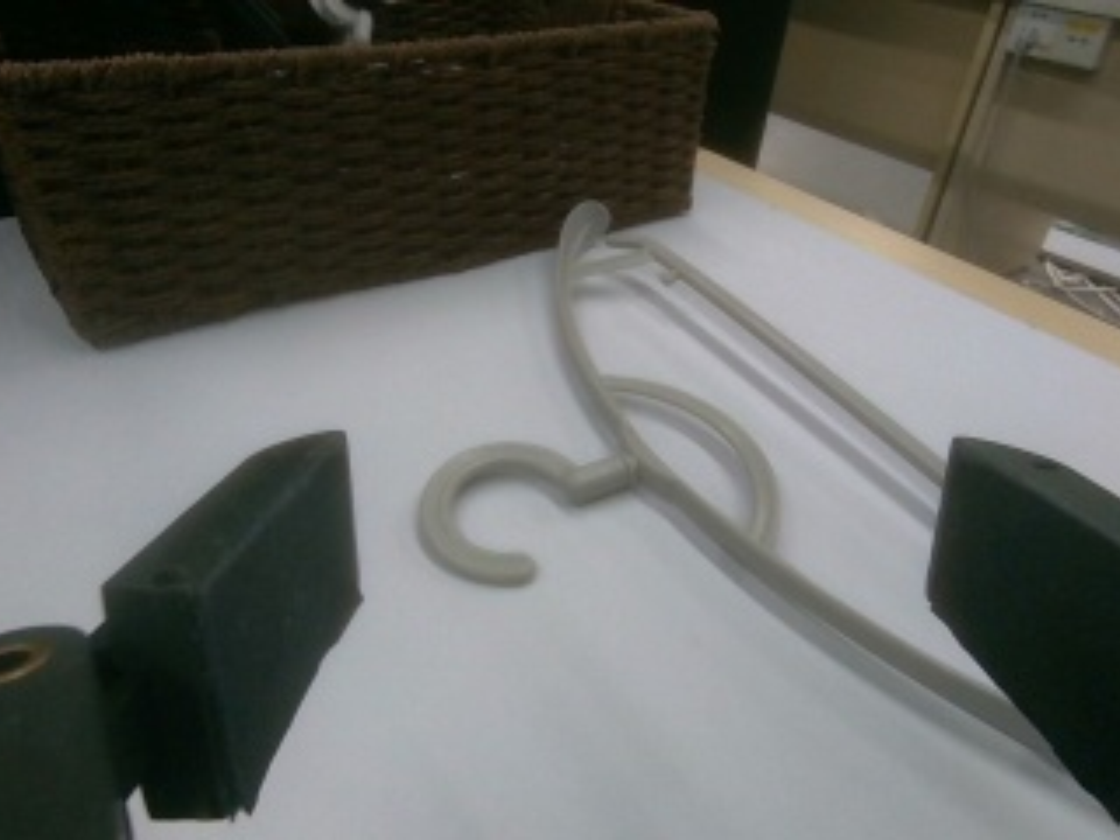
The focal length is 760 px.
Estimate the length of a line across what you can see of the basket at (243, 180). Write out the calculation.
True span ≈ 37.5 cm
Edge pixels: (5, 173), (691, 173)
Span in the image = 691 − 5 = 686 px
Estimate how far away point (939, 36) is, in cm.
160.5
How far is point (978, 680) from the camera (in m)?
0.236
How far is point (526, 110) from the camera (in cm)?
41.8
